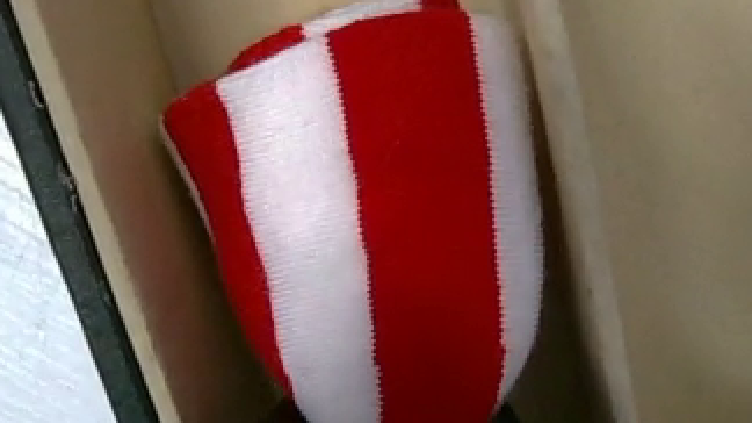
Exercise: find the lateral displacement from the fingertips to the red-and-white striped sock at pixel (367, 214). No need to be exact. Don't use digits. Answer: two millimetres left
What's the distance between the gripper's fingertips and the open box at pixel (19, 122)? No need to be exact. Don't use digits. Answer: seventy-one millimetres
